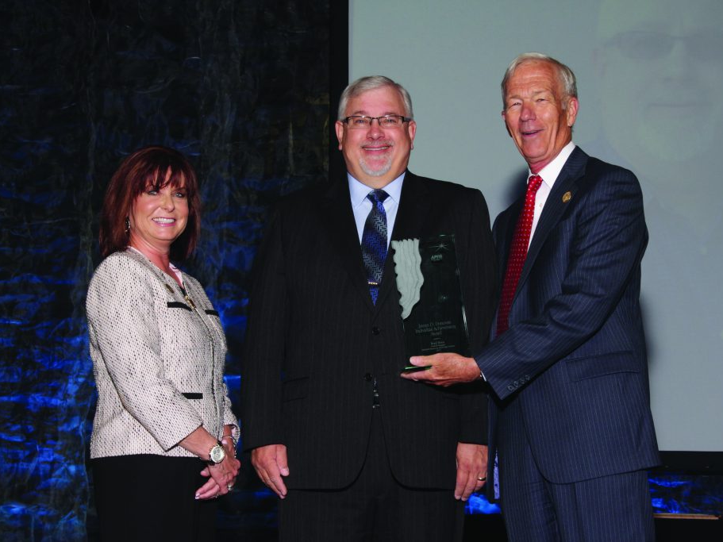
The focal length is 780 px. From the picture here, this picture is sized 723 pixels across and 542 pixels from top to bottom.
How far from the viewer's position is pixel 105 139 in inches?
150

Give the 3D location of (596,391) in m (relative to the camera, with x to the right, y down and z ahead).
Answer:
(0.56, 0.29, 1.89)

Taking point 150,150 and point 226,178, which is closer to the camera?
point 150,150

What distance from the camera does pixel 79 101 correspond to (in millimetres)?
3812

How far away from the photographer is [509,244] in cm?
220

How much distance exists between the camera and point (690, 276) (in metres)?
3.33

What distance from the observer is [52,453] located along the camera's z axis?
3.69m

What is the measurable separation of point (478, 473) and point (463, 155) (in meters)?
1.74

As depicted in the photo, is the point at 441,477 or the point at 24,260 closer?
the point at 441,477

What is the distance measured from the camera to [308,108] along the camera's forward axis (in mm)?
3773

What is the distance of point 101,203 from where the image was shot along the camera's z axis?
12.4 feet

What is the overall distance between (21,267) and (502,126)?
2371 mm

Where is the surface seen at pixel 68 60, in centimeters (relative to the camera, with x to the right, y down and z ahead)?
(-143, -103, 382)

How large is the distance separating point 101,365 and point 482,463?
41.0 inches

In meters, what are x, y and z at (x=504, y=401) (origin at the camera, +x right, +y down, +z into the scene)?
(0.38, 0.34, 2.07)

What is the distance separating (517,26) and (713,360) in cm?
166

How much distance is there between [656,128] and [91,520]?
10.3ft

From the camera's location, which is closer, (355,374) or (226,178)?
(355,374)

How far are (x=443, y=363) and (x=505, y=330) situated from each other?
223mm

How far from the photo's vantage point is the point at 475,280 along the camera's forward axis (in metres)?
2.09

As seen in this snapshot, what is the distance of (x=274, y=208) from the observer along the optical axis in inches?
88.3
